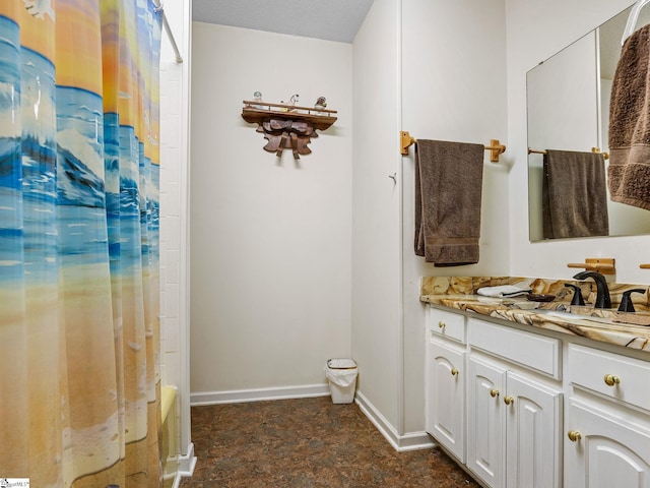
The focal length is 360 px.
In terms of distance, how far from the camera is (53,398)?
542 mm

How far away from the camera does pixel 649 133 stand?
3.70 feet

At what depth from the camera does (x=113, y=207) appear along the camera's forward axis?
2.54 feet

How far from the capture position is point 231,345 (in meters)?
2.60

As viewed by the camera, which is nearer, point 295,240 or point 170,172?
point 170,172

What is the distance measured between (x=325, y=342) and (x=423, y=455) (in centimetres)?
107

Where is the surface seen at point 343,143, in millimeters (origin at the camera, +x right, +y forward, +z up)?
(144, 2783, 764)

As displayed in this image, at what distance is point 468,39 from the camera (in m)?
2.05

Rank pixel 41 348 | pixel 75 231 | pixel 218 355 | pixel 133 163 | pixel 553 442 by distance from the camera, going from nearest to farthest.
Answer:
pixel 41 348
pixel 75 231
pixel 133 163
pixel 553 442
pixel 218 355

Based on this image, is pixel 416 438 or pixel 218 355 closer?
pixel 416 438

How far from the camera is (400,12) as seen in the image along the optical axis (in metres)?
1.96

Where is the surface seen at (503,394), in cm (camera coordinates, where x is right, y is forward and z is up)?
(68, 140, -58)

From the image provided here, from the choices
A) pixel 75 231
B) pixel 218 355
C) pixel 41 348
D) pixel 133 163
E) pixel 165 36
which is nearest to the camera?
pixel 41 348

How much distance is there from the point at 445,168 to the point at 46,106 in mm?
1693

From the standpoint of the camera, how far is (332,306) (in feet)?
9.08

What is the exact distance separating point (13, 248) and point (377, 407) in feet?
6.97

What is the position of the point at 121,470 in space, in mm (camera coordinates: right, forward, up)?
(-410, 734, -455)

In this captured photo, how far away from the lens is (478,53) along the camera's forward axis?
6.81ft

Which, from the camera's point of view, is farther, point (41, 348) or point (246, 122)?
point (246, 122)

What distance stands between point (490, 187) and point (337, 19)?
1.56m

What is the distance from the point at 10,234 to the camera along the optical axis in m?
0.47

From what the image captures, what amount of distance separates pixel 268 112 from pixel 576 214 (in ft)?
6.36

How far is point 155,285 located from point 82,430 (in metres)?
0.48
